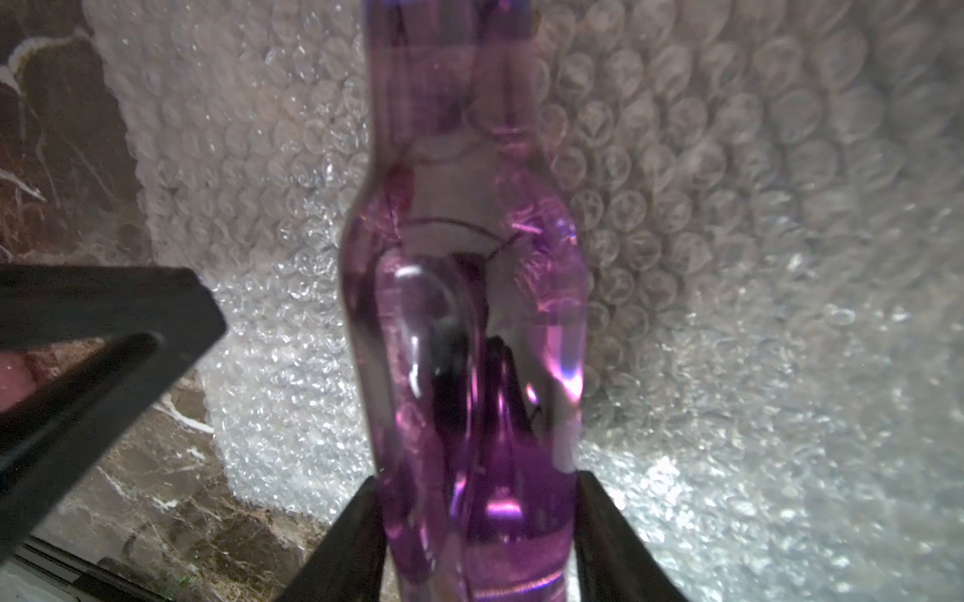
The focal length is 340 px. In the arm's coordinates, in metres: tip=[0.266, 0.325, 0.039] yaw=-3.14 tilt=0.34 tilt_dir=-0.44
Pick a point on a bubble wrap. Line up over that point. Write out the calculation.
Bubble wrap: pixel (751, 130)
Going straight down, the gripper lands at: (506, 424)
Offset right in the picture ≈ 0.055 m
Offset up in the picture ≈ 0.089 m
Picture right, in the arm's axes = (cos(yaw), sin(yaw)) = (cos(-3.14), sin(-3.14)) = (-1.000, -0.002)
Picture up, in the arm's axes = (-sin(yaw), cos(yaw)) = (0.002, -1.000)
Move = offset right × picture right + offset up × picture up = 0.055 × (-1.000, -0.002) + 0.089 × (0.002, -1.000) = (-0.055, -0.089) m
New position = tip + move = (0.266, 0.325) + (-0.055, -0.089) = (0.211, 0.236) m
Distance to move = √((-0.055)² + (-0.089)²) = 0.105 m
Lined up before moving (within 0.02 m)? 0.105 ≥ 0.02, so no
